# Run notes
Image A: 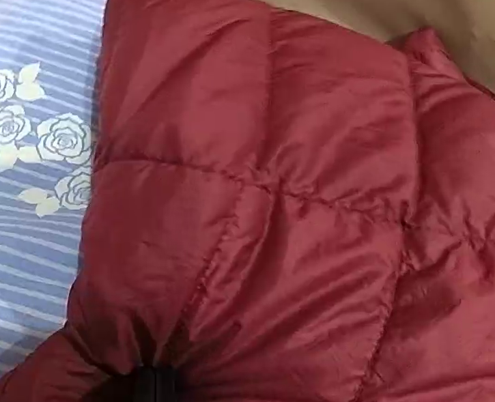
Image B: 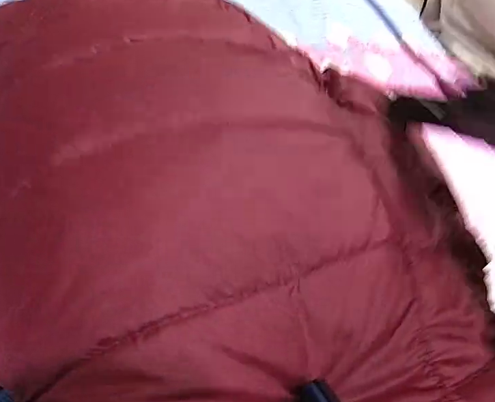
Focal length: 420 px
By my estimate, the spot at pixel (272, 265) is 13 centimetres from the camera.
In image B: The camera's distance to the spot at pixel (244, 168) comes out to 14 centimetres.
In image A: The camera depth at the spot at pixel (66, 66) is 17 centimetres.
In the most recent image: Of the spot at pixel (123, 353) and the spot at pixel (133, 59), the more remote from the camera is the spot at pixel (133, 59).
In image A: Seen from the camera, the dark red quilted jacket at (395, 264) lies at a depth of 13 centimetres.
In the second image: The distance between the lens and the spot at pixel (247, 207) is 14 centimetres.
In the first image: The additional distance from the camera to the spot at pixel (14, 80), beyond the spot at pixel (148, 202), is 4 centimetres.
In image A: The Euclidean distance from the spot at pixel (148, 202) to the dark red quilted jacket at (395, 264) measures 8 centimetres.
